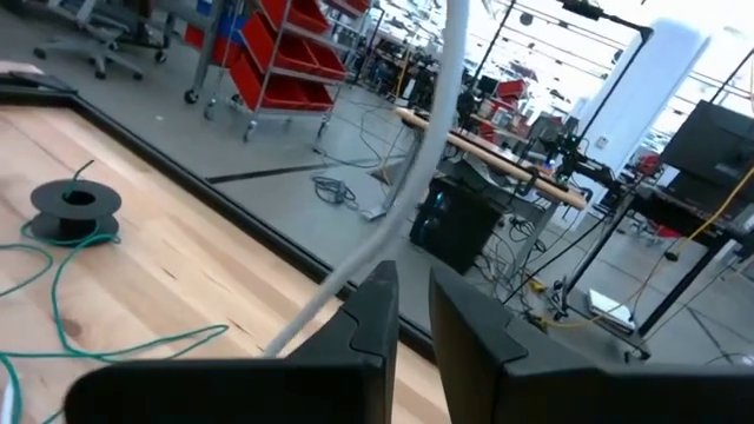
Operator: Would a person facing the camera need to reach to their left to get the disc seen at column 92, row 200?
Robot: no
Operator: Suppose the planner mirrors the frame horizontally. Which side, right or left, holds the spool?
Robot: right
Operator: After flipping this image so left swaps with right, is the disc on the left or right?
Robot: right
